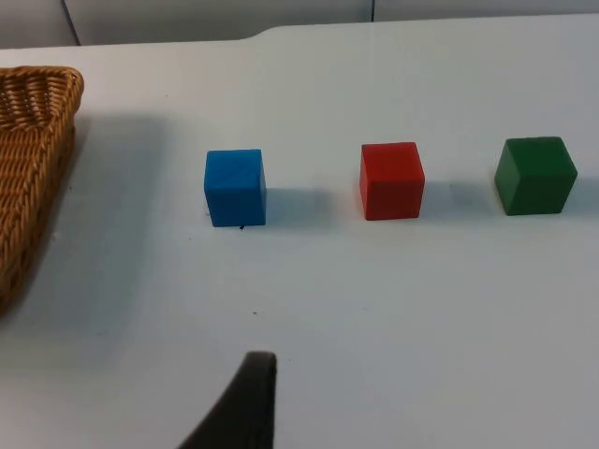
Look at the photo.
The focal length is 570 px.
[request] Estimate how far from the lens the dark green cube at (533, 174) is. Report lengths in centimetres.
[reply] 49
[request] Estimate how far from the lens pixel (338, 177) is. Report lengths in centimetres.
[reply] 57
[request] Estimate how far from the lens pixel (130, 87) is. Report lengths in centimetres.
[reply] 68
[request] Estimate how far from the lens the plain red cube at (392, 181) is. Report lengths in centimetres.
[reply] 49
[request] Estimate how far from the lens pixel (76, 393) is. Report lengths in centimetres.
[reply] 43
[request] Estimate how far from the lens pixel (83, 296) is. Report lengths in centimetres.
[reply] 49
